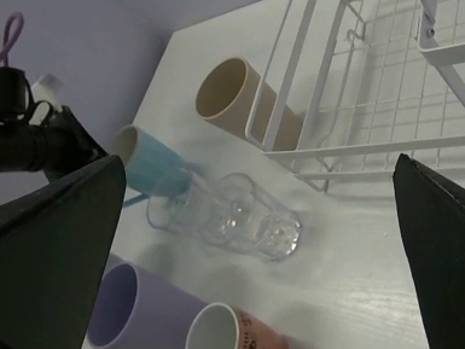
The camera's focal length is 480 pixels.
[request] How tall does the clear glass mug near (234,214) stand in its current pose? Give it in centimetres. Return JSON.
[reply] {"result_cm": 1.9}
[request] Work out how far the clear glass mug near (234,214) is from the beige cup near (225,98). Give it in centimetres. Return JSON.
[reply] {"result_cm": 15.2}
